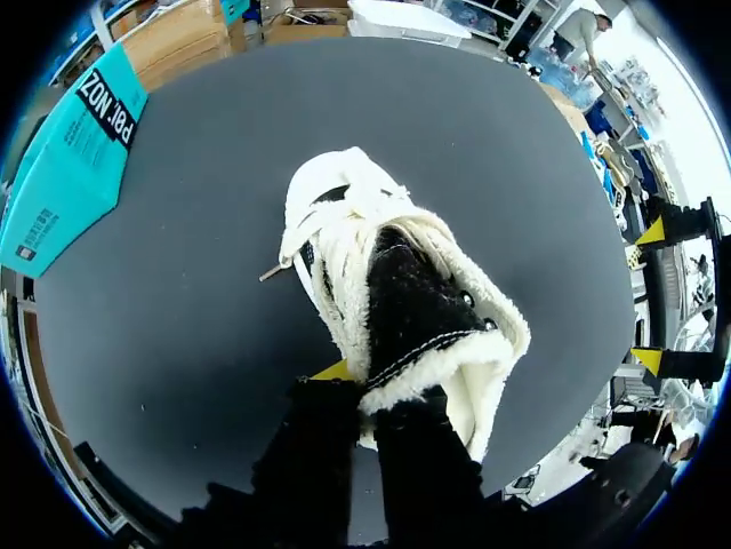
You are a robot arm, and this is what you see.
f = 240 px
If I'm looking through this camera, how far away is pixel (243, 286)? Answer: ~17.2 centimetres
Along the viewing direction, how far away is pixel (241, 157)? Answer: ~19.3 centimetres
What's the camera depth reading for pixel (232, 177)? Answer: ~18.8 centimetres
Which of the two, pixel (539, 365) or pixel (176, 325), is further from the camera? Answer: Pixel (539, 365)
How far is it from pixel (176, 325) over to pixel (410, 159)? Answer: ~26.6 centimetres
More than 33 centimetres between the camera and pixel (410, 159)? Answer: Nope
distance camera pixel (286, 276) Answer: ~17.9 centimetres
